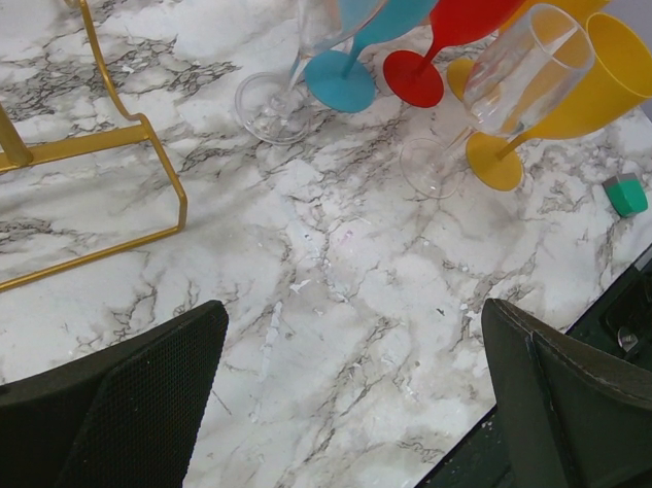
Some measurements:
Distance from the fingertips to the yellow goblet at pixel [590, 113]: 0.319 m.
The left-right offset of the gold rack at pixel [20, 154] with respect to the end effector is 0.195 m left.
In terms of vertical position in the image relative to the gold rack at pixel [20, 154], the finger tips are further down.
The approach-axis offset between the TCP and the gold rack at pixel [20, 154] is 0.126 m.
